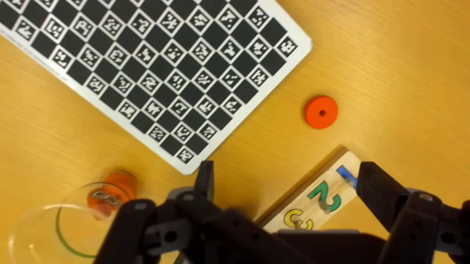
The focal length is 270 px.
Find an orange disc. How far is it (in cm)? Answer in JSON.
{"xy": [322, 107], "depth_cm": 29.5}
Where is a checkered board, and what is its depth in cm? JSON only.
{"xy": [175, 63], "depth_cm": 27.3}
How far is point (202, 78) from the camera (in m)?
0.28
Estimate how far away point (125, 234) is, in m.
0.09
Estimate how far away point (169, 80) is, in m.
0.28
